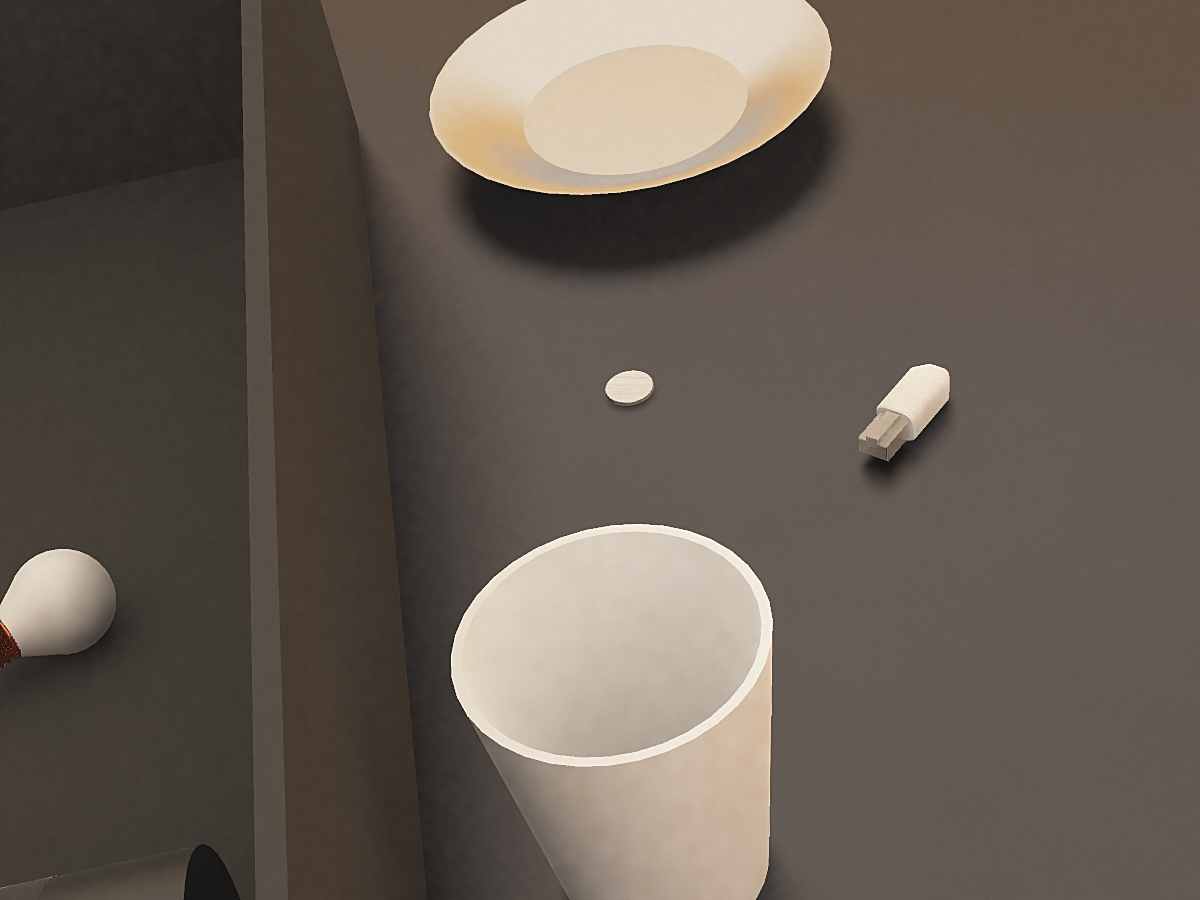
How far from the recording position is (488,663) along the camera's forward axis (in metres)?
0.619

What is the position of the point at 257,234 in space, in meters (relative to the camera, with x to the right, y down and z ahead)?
(-0.100, -0.063, 0.643)

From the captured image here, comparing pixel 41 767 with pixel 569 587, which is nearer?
pixel 569 587

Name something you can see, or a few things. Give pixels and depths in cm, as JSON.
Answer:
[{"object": "coin", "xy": [629, 388], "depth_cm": 82.5}, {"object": "plug", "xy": [906, 411], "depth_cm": 77.2}]

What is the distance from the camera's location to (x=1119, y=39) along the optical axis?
942mm

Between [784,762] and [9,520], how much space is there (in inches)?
12.70

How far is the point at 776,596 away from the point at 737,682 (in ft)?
0.339

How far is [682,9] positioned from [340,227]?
0.793 feet

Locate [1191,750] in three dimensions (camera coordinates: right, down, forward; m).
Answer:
(0.177, 0.090, 0.659)

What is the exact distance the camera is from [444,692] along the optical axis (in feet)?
2.393

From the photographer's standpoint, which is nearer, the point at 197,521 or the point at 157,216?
the point at 197,521

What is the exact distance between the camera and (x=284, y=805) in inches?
18.85

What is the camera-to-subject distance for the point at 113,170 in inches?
38.75

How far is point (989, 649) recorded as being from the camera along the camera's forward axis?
702mm

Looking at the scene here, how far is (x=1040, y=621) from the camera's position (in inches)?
27.83

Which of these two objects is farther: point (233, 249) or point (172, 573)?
point (233, 249)

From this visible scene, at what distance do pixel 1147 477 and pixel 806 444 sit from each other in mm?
119

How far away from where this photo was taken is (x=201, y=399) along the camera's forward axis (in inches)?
33.98
